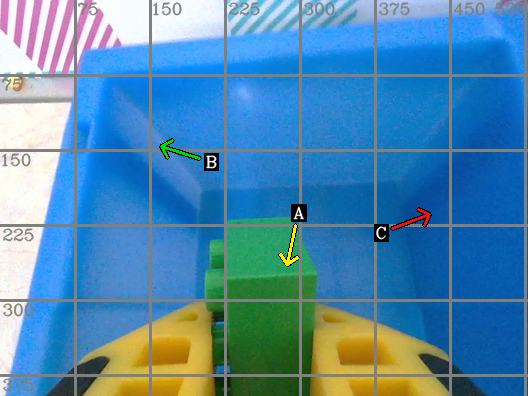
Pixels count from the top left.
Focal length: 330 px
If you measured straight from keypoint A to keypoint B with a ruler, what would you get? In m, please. About 0.10 m
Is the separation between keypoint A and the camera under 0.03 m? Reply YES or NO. NO
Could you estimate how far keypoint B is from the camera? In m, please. About 0.15 m
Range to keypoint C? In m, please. About 0.15 m
